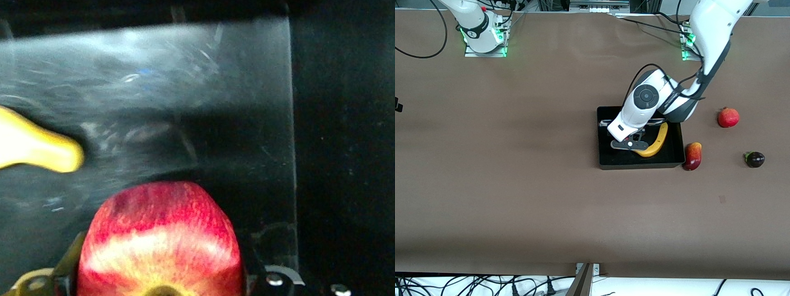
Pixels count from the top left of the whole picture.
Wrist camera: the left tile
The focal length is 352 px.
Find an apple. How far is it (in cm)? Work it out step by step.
Pixel: (162, 260)
Edges: (80, 254), (241, 254)
Span in the image = 241 - 80 = 161 px
Real span ≈ 6.1 cm
Distance = focal length × real span / span in the image = 352 × 6.1 / 161 = 13.3 cm
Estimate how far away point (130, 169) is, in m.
0.21
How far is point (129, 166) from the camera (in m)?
0.21
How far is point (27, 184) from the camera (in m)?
0.21
